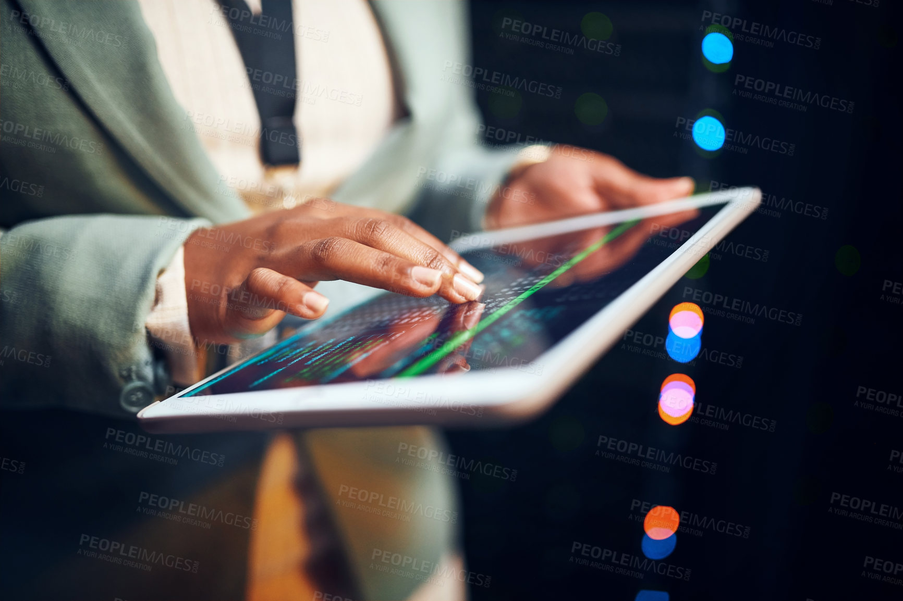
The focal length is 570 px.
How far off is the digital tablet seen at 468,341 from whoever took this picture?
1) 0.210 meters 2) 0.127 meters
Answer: 1) 0.210 meters
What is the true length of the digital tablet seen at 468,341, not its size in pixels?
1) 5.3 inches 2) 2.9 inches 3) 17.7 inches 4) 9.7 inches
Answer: 4) 9.7 inches
